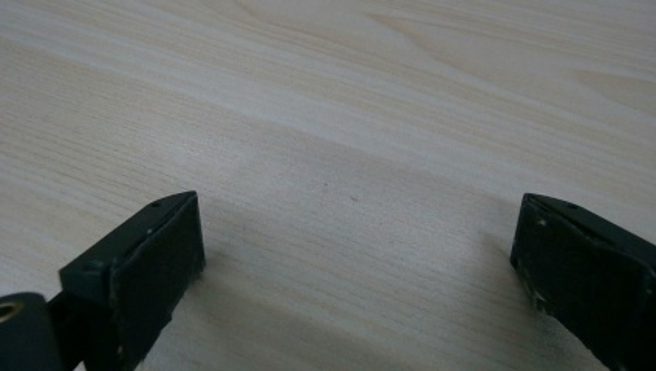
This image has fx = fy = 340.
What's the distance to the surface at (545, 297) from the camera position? 3.0 inches.
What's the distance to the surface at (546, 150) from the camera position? 4.7 inches.
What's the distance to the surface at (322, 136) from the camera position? 4.7 inches.
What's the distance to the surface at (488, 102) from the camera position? 5.0 inches.
